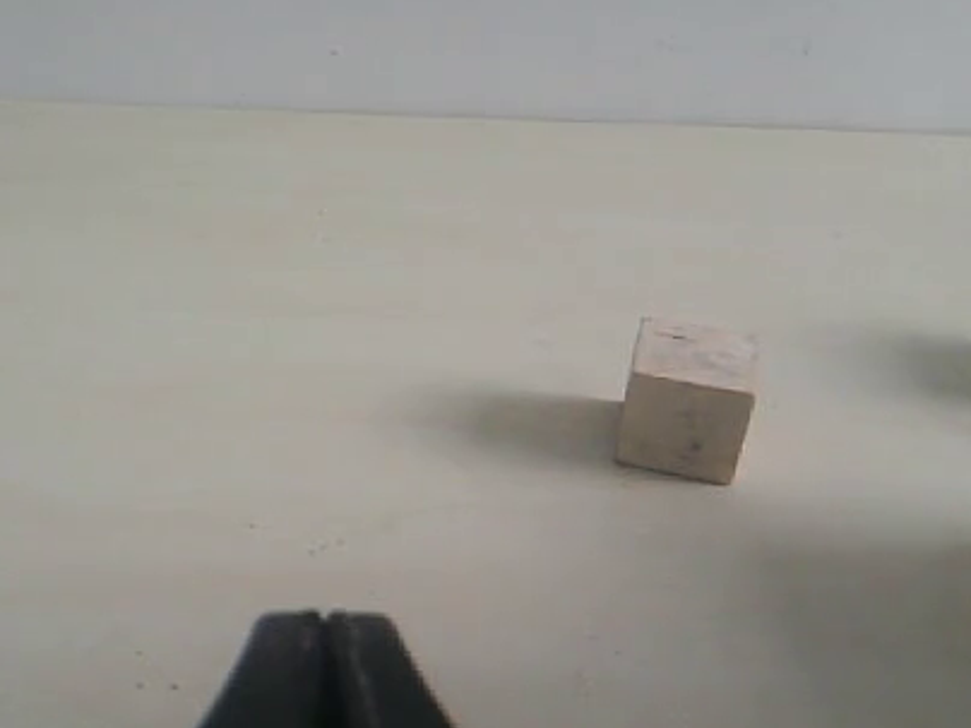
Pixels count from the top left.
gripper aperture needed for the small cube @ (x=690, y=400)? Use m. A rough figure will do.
0.04 m

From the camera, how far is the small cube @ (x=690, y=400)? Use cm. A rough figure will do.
39 cm

